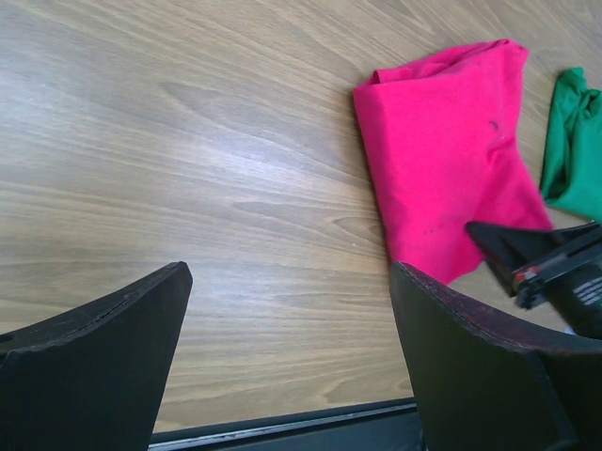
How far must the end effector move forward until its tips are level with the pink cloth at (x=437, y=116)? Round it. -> Still 21 cm.
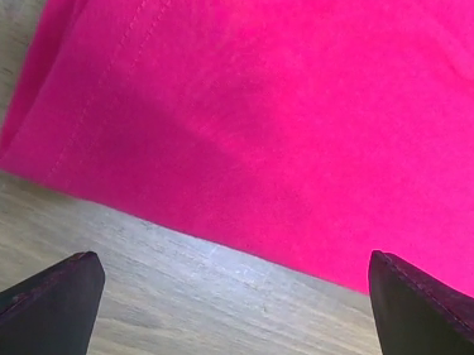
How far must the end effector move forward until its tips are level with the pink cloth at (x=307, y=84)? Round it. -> Still 7 cm.
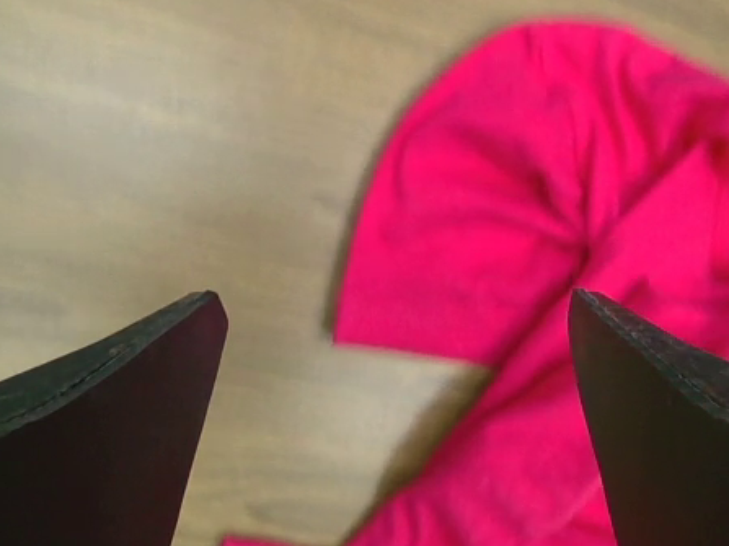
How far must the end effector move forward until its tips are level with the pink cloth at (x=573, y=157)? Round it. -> Still 13 cm.
